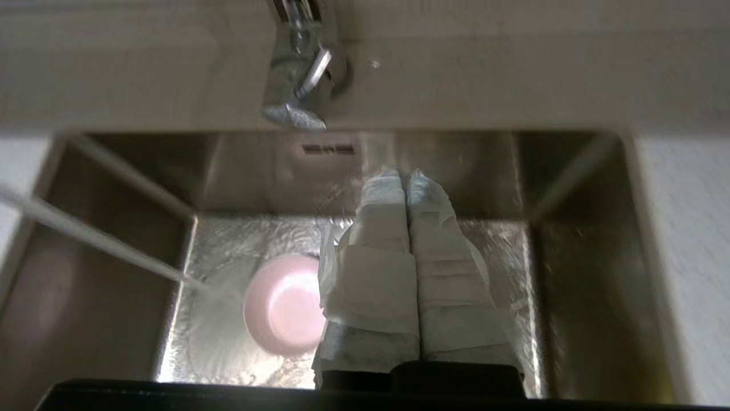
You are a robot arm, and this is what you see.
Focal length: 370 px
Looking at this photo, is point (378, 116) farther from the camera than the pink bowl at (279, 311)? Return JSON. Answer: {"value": false}
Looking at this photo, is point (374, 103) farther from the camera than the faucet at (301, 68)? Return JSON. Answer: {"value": true}
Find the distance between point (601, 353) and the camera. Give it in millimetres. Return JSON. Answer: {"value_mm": 335}
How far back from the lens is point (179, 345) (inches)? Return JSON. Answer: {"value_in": 19.3}
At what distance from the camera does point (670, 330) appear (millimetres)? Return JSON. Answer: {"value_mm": 266}
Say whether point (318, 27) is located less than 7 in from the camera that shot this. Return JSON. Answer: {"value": false}
